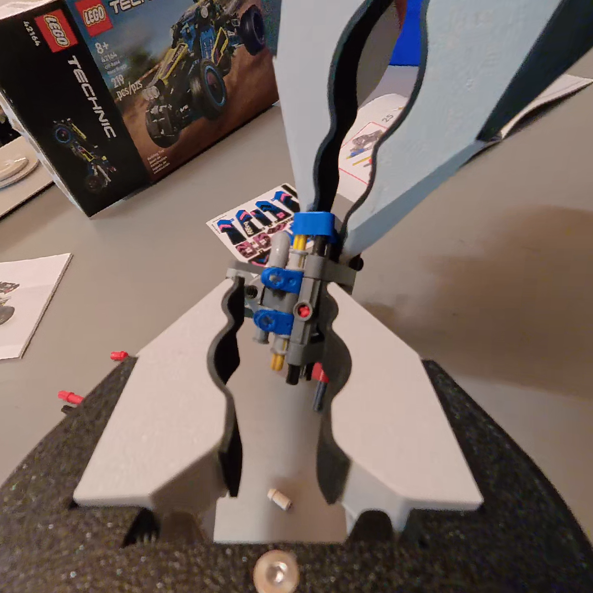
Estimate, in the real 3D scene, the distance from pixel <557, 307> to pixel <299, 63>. I get 184 mm.
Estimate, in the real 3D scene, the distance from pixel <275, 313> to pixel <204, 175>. I get 269 mm.
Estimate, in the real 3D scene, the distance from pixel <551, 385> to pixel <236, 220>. I get 235 mm.
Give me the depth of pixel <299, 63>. I'd say 109 mm.
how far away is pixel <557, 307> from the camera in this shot Close to 206 mm.
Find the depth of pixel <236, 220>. 302 mm from the camera.
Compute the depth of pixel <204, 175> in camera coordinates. I'd estimate 360 mm.
